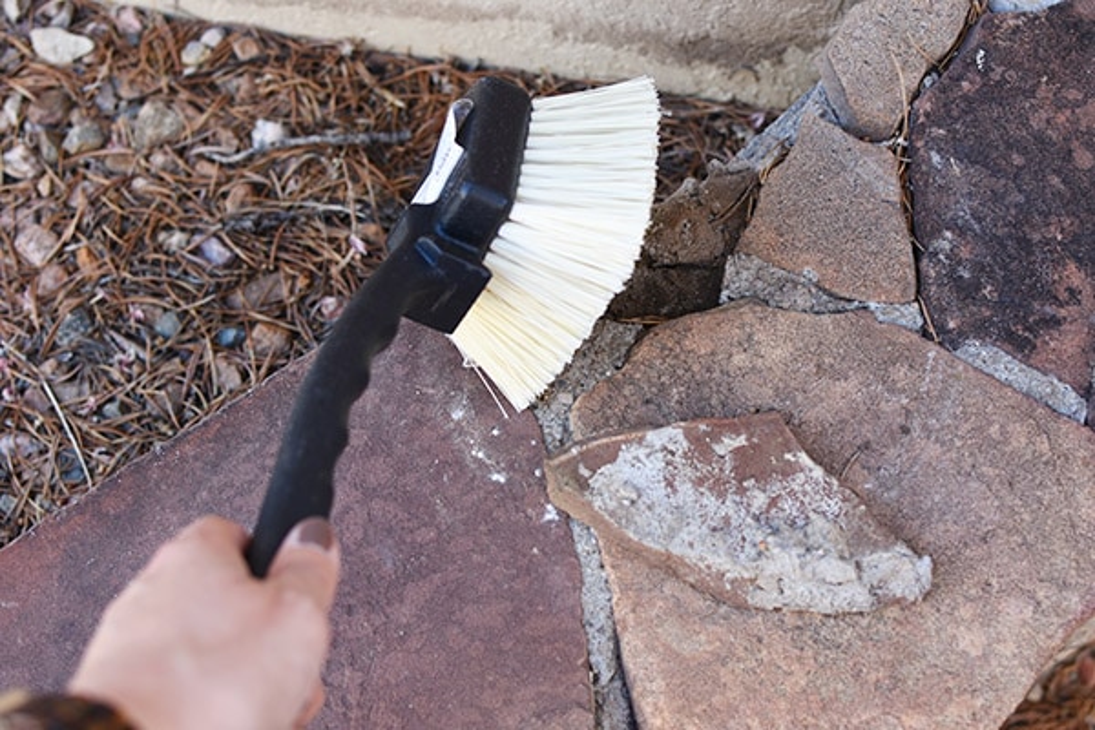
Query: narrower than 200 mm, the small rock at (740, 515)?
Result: yes
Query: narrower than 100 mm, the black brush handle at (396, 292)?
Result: yes
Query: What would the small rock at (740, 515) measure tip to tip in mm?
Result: around 180 mm
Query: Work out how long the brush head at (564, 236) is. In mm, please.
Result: around 151 mm
